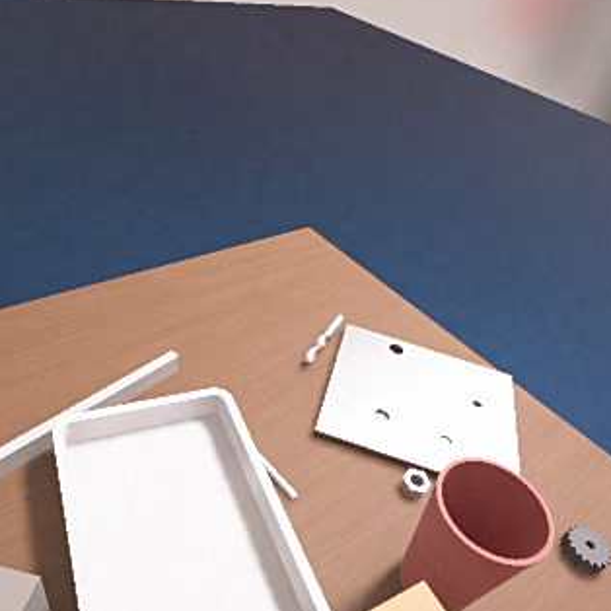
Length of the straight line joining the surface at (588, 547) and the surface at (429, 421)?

5.9 in

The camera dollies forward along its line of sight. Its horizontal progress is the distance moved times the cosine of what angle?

36°

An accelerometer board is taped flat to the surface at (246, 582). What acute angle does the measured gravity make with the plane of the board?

90°

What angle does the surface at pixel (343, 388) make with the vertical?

90°

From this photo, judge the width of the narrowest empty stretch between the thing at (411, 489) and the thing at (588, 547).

4.3 in

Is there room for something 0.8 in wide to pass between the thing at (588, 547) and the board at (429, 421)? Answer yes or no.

Yes

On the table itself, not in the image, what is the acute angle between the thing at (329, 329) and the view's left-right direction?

64°

